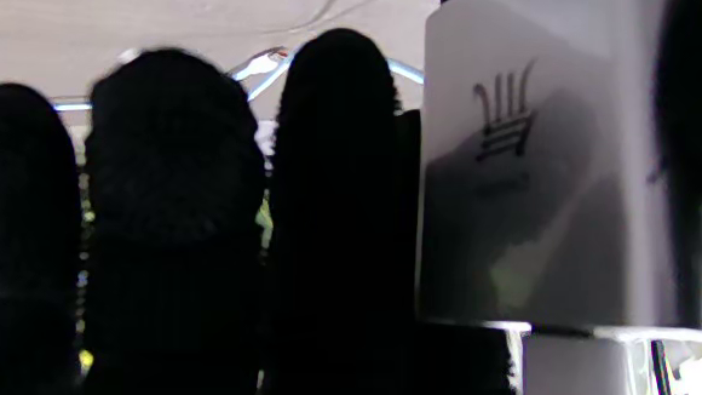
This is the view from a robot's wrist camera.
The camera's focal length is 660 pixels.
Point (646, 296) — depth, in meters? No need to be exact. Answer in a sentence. Relative to the camera, point (646, 296) sits at a depth of 0.08 meters.
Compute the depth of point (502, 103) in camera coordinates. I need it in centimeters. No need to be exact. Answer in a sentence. The depth of point (502, 103) is 9 centimeters.
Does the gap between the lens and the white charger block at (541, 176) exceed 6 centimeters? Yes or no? Yes.
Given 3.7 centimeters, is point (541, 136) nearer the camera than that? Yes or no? No.
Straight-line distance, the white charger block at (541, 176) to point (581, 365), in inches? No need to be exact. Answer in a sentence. Going straight from the white charger block at (541, 176) to point (581, 365) covers 1 inch.
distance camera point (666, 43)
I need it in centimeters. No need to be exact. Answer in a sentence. In this image, the depth of point (666, 43) is roughly 8 centimeters.
